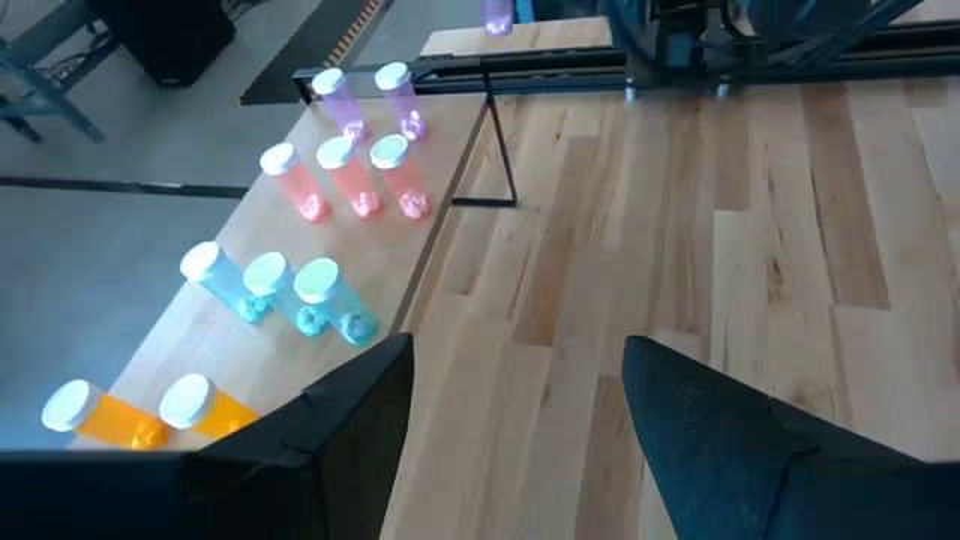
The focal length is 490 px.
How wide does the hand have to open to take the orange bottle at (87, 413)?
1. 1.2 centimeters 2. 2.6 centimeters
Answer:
2
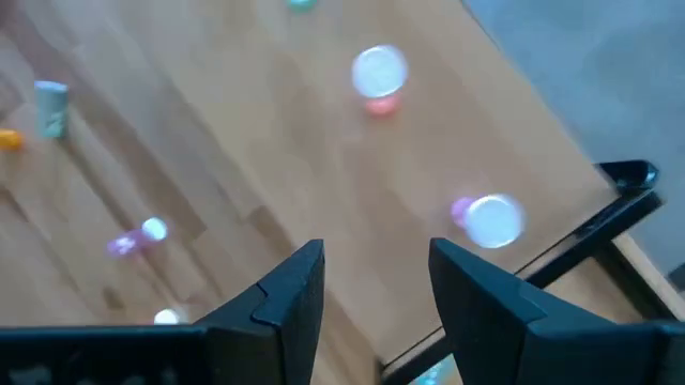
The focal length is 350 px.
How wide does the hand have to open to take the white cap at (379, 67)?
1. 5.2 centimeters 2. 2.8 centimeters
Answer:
2
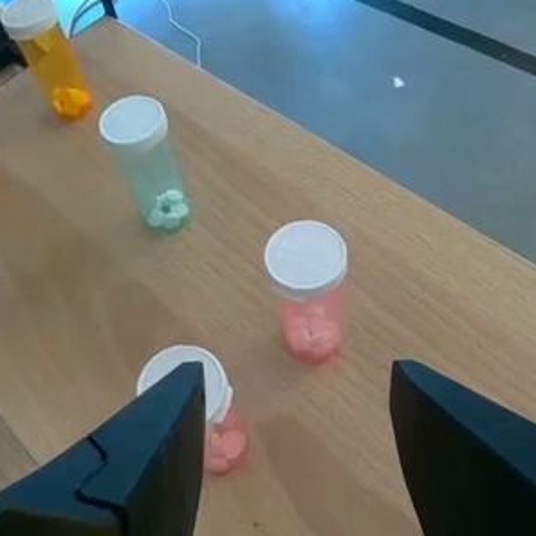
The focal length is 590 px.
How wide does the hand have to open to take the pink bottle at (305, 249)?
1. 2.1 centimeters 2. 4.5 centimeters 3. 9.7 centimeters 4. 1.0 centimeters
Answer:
1
